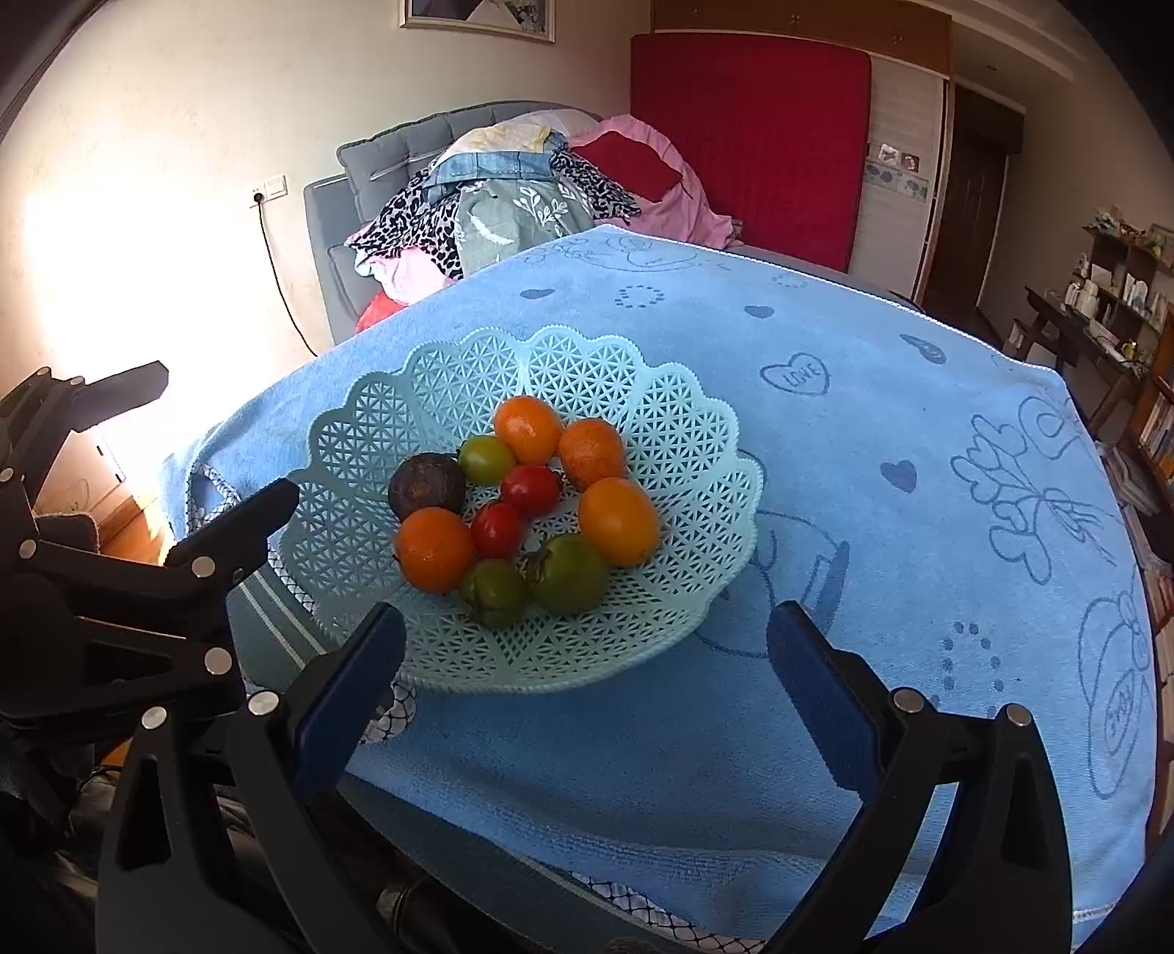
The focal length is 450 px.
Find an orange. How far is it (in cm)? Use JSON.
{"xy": [617, 514], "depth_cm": 19.9}
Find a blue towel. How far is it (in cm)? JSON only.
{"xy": [939, 518], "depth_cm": 22.5}
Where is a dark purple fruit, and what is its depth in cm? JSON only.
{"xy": [425, 478], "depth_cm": 21.5}
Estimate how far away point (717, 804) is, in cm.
13.1
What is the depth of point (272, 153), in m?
1.06
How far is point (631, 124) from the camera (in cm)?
178.0
